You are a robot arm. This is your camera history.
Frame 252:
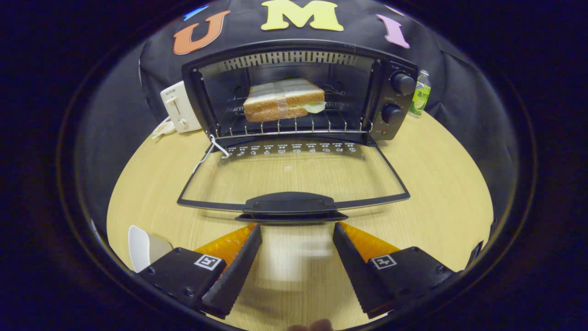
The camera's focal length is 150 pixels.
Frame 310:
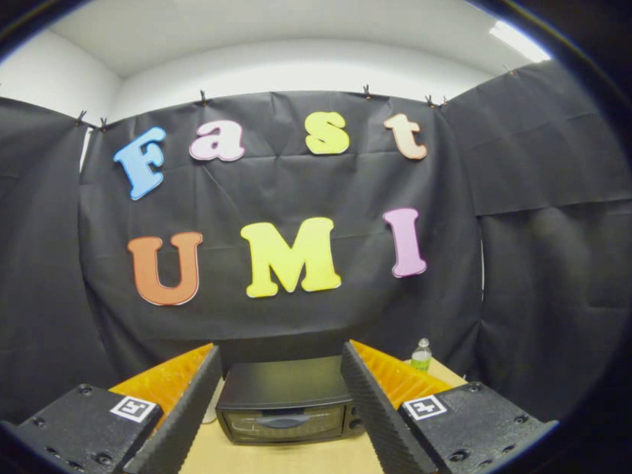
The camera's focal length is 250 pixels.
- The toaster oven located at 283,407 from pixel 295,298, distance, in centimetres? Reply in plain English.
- In the real scene, the toaster oven located at 283,407 and pixel 295,298 are separated by 50 centimetres, point to point.
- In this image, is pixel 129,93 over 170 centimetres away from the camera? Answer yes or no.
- No
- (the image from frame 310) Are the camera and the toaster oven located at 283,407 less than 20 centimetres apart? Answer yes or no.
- No
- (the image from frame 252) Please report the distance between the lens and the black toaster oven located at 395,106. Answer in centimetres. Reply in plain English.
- In camera coordinates, the black toaster oven located at 395,106 has a depth of 18 centimetres.
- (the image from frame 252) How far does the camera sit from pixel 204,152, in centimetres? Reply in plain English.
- The distance between the camera and pixel 204,152 comes out to 27 centimetres.
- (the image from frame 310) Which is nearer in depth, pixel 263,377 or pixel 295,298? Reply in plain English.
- Of pixel 263,377 and pixel 295,298, the one in front from the camera's view is pixel 263,377.
